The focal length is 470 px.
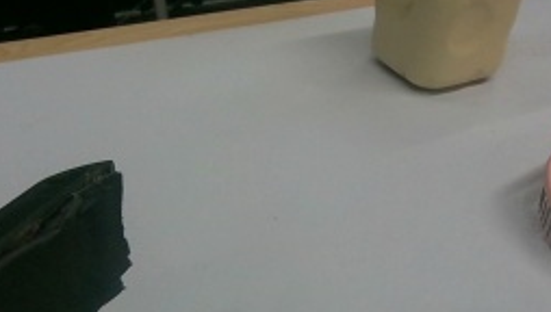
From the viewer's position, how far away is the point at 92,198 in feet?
0.27

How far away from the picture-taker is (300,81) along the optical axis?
1.157ft

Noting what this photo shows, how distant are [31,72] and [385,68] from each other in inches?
10.56

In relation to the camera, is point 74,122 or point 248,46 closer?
point 74,122

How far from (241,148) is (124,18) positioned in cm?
164.0

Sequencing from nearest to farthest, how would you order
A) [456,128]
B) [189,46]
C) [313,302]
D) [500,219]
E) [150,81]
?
1. [313,302]
2. [500,219]
3. [456,128]
4. [150,81]
5. [189,46]

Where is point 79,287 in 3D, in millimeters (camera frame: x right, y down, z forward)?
(-31, 21, 76)

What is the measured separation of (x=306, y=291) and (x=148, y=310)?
0.07 meters

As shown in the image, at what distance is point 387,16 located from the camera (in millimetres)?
340

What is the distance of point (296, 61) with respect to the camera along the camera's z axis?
378mm

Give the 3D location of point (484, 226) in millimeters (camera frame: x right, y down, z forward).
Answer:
(106, 36, 229)

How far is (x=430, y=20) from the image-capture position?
30.5 cm

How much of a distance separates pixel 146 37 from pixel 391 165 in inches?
11.84

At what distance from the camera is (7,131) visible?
0.986 feet

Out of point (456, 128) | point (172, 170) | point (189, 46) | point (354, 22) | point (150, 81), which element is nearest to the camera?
point (172, 170)

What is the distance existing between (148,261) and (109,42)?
31.0cm

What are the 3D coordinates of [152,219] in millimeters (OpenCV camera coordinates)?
(-60, 32, 237)

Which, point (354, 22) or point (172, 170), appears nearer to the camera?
point (172, 170)

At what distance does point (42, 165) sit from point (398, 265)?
0.663 feet

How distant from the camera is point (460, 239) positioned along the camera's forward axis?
0.730 ft

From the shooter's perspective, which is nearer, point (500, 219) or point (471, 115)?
point (500, 219)

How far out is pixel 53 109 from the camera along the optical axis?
32.0 centimetres

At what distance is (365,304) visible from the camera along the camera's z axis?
19.5 cm
